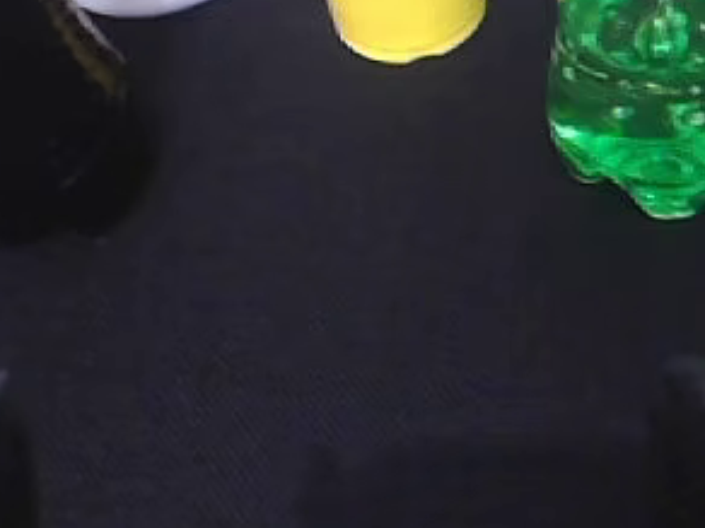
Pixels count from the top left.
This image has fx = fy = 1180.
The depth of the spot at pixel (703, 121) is 265 mm.
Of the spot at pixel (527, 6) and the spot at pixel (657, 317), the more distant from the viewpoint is the spot at pixel (527, 6).
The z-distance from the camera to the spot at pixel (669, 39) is 251 mm.
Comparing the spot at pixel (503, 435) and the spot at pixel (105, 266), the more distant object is the spot at pixel (105, 266).
